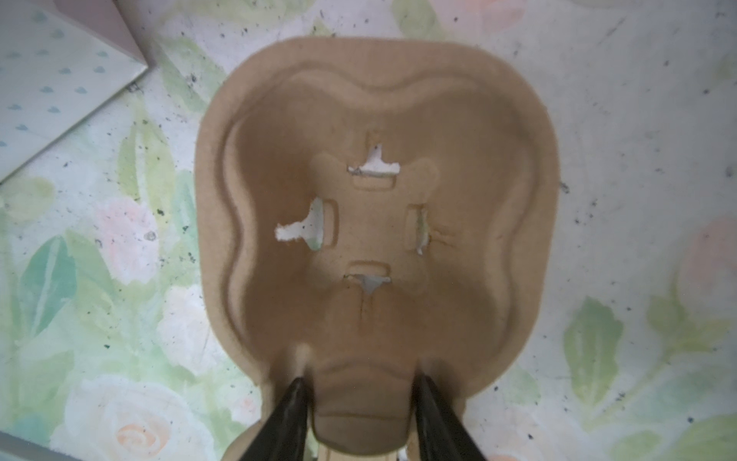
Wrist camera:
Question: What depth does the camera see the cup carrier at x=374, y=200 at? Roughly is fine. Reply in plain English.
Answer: Estimated at 11 centimeters.

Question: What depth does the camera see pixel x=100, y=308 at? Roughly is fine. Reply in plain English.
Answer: Estimated at 13 centimeters.

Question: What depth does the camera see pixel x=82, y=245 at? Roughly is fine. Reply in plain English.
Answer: Estimated at 13 centimeters.

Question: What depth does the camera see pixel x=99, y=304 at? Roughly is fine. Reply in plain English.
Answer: Estimated at 13 centimeters.

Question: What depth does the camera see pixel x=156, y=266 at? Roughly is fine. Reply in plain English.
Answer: Estimated at 13 centimeters.

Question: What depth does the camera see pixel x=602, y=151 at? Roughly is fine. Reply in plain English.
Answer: Estimated at 11 centimeters.

